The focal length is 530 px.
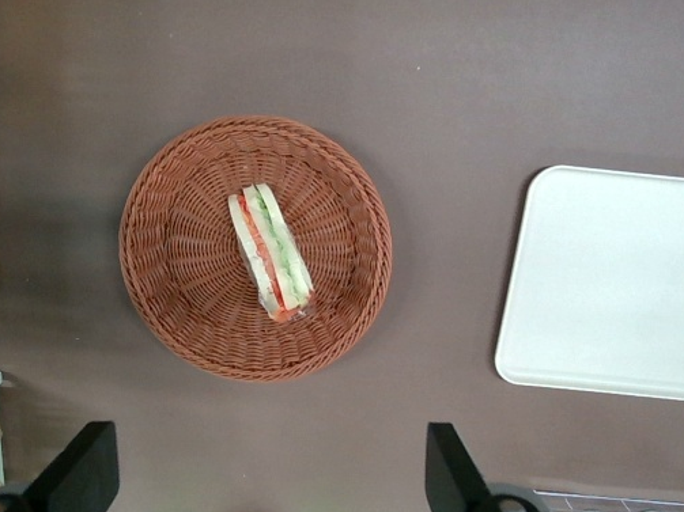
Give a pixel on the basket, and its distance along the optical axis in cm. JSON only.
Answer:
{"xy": [169, 296], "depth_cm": 60.3}

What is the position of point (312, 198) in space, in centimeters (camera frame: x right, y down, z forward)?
(-3.4, -6.4, 58.8)

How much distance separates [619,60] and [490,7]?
148 mm

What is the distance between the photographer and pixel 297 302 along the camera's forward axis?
0.498 metres

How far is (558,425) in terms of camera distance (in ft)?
2.216

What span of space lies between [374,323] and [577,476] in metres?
0.340

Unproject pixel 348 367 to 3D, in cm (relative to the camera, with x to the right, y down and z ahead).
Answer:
(0.8, 13.8, 65.3)

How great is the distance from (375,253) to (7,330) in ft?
1.543

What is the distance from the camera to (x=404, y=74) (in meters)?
0.570

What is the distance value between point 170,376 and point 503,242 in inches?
17.23

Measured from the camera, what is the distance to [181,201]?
589 millimetres

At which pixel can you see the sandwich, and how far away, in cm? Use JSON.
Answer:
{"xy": [271, 253], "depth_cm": 52.1}

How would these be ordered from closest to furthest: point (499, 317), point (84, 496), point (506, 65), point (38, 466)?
point (84, 496) → point (506, 65) → point (499, 317) → point (38, 466)

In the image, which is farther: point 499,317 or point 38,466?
point 38,466

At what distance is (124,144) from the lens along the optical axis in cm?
58.3

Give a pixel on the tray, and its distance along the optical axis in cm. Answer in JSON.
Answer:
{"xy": [631, 283], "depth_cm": 62.9}

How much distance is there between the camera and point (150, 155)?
0.587 m

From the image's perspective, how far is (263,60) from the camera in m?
0.564

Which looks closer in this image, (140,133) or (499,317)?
(140,133)

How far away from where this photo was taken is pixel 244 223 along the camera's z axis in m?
0.541
